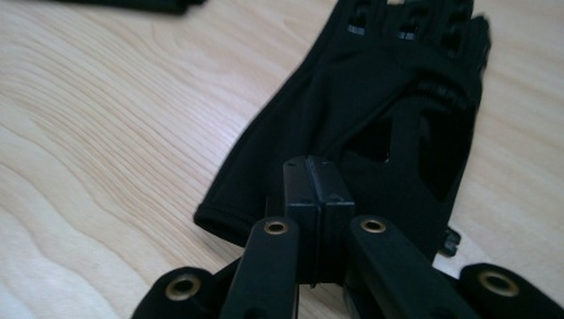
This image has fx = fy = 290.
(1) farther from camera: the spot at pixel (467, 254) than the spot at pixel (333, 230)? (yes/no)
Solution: yes
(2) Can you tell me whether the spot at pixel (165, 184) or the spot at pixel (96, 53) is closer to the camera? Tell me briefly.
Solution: The spot at pixel (165, 184) is closest.
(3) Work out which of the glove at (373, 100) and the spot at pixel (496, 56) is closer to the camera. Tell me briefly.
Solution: The glove at (373, 100) is closest.
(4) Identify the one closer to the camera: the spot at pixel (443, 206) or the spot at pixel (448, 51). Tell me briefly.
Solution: Going with the spot at pixel (443, 206).
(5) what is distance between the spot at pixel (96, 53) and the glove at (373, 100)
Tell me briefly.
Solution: Around 179 mm, point to point.
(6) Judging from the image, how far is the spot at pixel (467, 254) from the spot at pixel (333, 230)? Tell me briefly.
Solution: 82 mm
